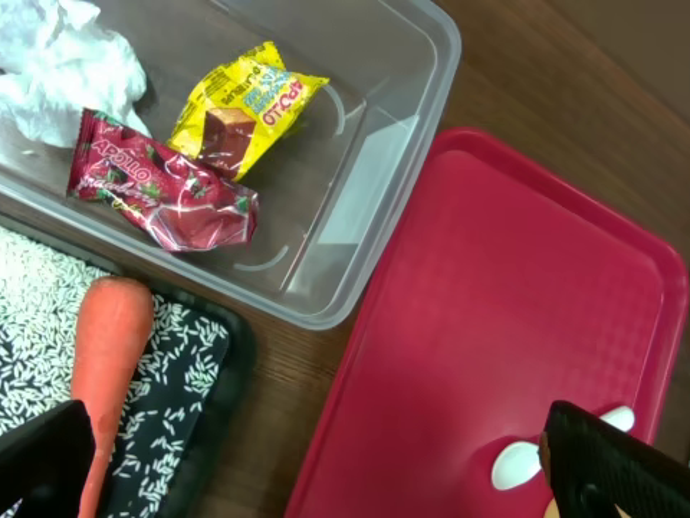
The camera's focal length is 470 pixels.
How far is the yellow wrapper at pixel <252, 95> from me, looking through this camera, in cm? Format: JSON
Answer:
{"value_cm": 27.7}
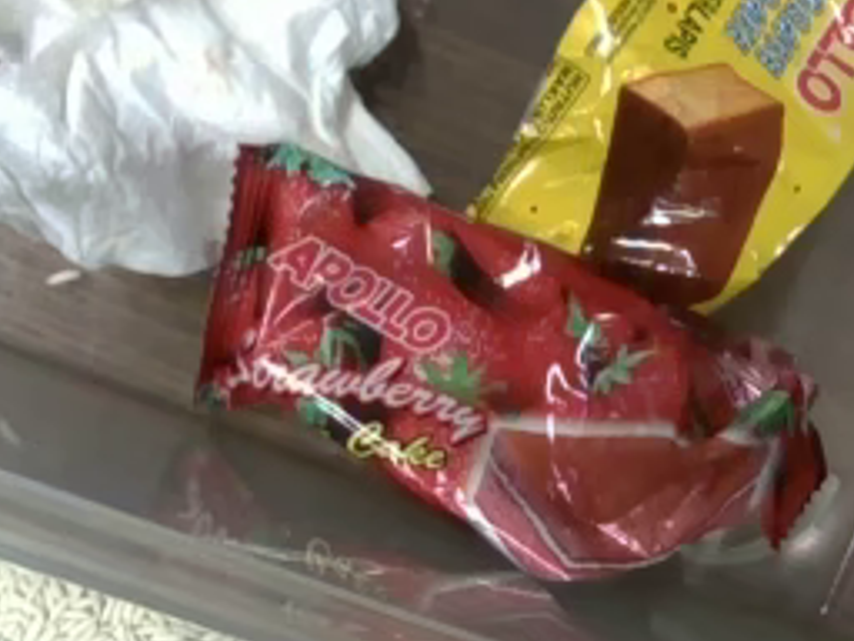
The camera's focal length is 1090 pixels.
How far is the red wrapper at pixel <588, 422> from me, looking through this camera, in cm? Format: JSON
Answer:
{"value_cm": 18.6}
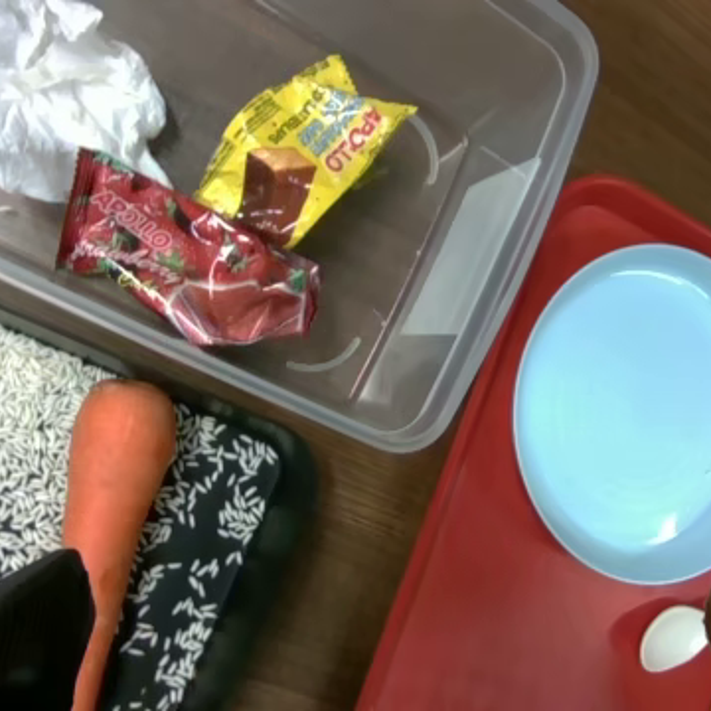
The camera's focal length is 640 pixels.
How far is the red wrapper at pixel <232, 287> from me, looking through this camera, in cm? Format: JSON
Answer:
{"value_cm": 26.1}
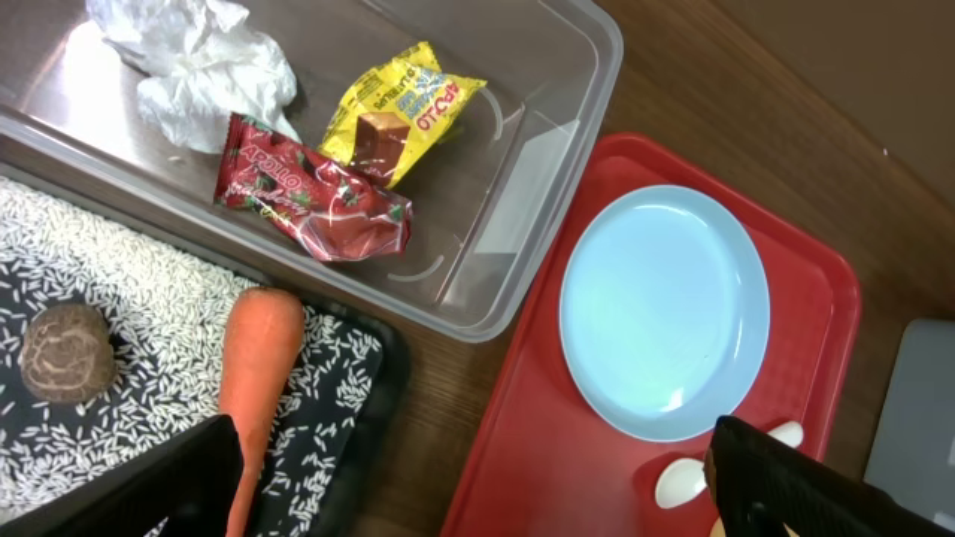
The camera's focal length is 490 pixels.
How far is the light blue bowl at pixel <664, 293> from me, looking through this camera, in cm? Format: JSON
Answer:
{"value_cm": 37.1}
